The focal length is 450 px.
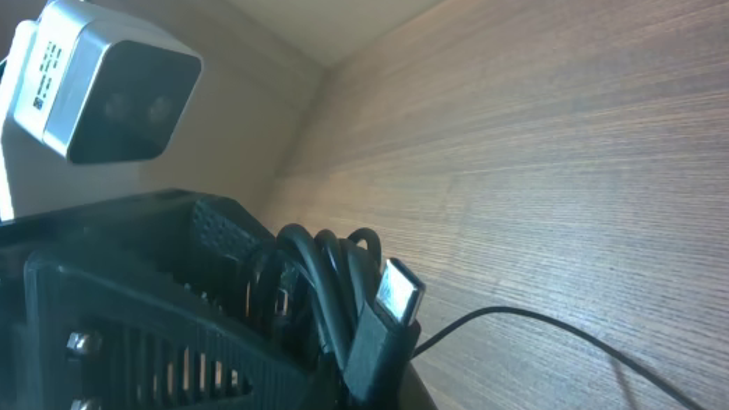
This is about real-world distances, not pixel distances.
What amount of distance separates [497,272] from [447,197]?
11.4cm

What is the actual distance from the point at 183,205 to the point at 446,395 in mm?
243

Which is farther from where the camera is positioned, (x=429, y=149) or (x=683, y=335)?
(x=429, y=149)

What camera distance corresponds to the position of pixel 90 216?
14.4 cm

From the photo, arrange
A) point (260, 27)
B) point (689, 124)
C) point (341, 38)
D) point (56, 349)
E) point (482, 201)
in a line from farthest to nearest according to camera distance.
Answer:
point (260, 27), point (341, 38), point (482, 201), point (689, 124), point (56, 349)

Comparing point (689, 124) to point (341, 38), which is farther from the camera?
point (341, 38)

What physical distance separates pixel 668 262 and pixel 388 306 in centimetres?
22.7

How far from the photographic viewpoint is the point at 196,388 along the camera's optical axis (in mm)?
126

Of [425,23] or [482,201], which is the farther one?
[425,23]

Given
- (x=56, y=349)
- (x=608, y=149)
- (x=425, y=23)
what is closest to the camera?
(x=56, y=349)

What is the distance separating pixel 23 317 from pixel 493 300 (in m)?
0.280

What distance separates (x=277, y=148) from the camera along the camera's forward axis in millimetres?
987

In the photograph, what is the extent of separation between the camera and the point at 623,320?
245 millimetres

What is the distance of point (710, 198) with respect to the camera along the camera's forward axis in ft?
0.768

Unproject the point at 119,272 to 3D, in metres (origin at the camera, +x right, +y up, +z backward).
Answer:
(-0.066, -0.018, -0.122)

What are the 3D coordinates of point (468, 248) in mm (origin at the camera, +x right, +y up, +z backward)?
(87, -37, -375)

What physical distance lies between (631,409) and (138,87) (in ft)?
0.849

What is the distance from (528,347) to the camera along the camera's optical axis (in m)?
0.286

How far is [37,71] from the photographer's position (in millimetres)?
126

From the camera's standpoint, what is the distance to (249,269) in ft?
0.495

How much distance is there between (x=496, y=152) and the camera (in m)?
0.399

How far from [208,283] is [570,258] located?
231 millimetres

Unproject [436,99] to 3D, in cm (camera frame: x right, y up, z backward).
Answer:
(8.5, 12.4, -53.3)
